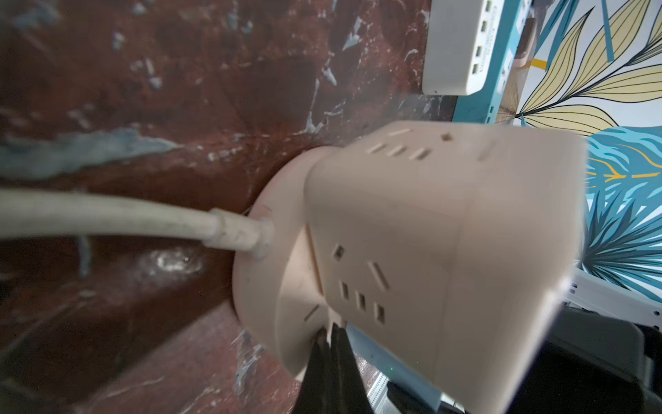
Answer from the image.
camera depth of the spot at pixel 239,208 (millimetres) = 87
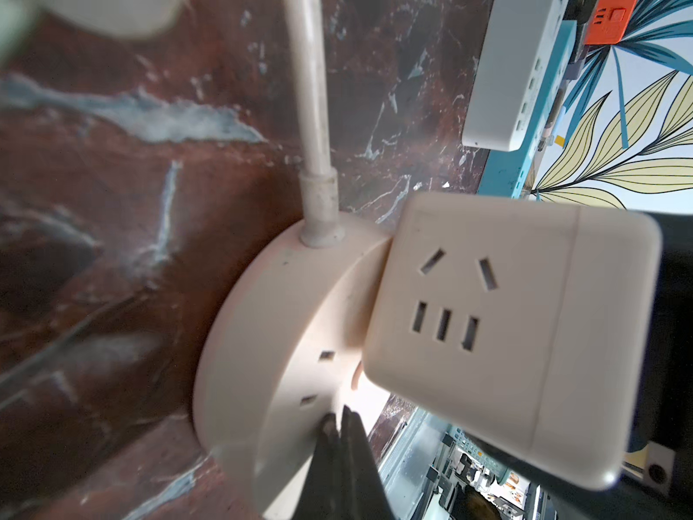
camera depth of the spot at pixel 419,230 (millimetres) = 82
